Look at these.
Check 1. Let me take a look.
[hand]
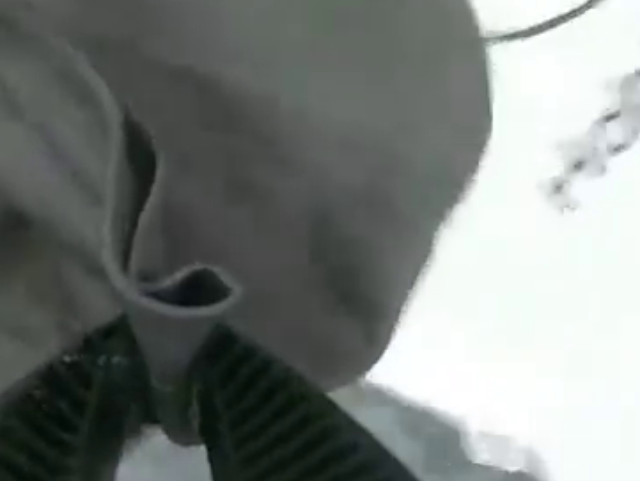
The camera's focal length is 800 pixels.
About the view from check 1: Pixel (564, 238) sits 245 mm from the camera.
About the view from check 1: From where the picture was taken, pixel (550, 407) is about 242 mm away.
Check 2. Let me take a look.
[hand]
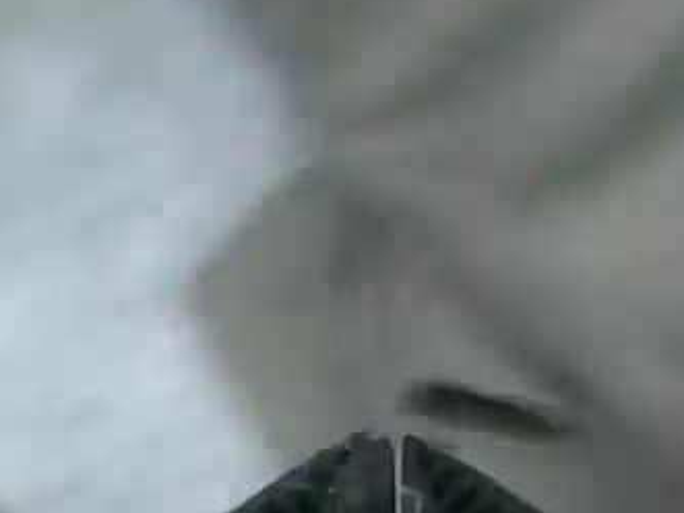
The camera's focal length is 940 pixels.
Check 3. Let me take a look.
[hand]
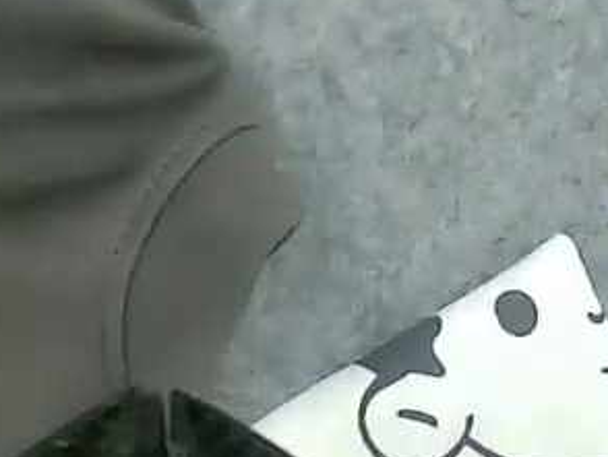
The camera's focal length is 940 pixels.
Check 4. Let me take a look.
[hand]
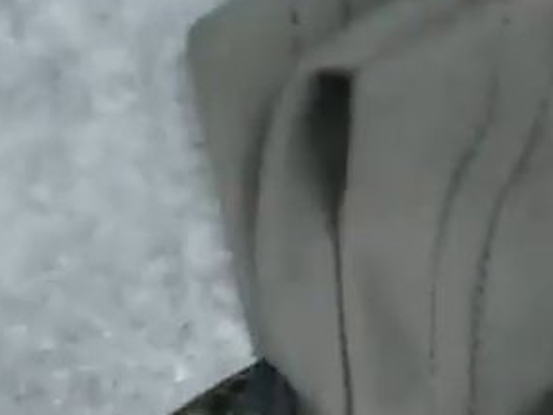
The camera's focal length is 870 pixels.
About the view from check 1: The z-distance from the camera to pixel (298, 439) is 104 mm.
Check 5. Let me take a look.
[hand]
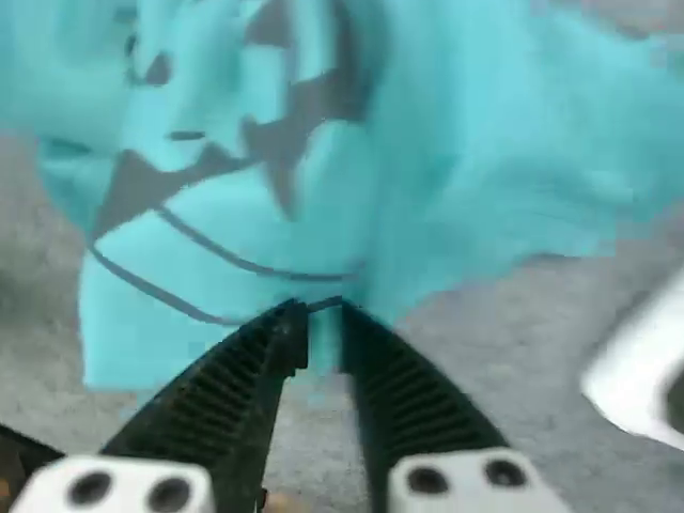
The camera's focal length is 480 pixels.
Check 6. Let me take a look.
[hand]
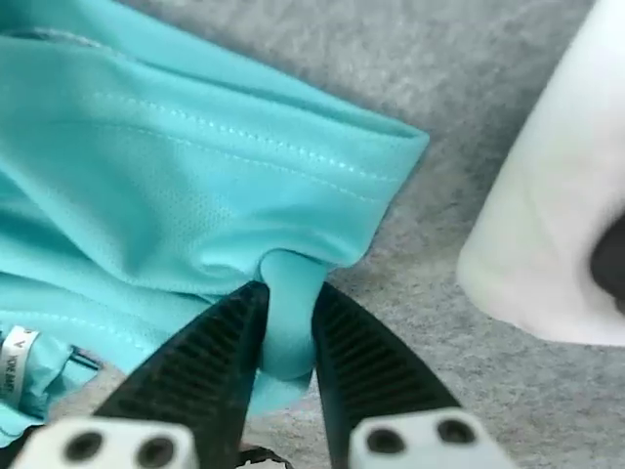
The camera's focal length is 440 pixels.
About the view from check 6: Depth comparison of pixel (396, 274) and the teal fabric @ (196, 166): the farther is pixel (396, 274).
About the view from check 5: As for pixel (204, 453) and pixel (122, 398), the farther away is pixel (122, 398).
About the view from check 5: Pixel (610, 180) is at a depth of 167 mm.
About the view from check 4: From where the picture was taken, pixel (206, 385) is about 119 mm away.
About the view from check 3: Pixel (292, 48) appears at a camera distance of 206 mm.
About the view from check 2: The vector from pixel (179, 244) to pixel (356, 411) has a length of 47 mm.
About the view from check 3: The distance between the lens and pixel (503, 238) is 234 mm.
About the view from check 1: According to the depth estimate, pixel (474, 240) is 237 mm from the camera.
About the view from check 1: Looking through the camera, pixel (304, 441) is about 104 mm away.
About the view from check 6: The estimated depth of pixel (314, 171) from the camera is 107 mm.
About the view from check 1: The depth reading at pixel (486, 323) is 239 mm.
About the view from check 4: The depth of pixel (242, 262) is 111 mm.
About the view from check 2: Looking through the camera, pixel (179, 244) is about 178 mm away.
